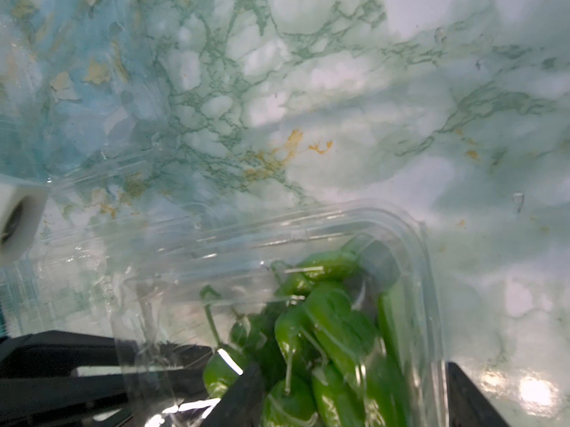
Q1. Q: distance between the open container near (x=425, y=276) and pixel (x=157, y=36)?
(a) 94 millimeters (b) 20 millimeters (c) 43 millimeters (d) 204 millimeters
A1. d

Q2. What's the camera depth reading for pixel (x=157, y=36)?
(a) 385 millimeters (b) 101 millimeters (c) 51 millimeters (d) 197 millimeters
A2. d

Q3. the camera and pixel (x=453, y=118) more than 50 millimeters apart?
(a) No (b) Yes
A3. b

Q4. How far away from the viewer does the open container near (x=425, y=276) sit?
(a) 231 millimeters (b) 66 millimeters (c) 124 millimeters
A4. c

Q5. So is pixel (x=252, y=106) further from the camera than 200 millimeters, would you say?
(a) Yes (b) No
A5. b

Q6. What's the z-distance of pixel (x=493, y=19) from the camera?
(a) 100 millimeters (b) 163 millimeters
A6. a

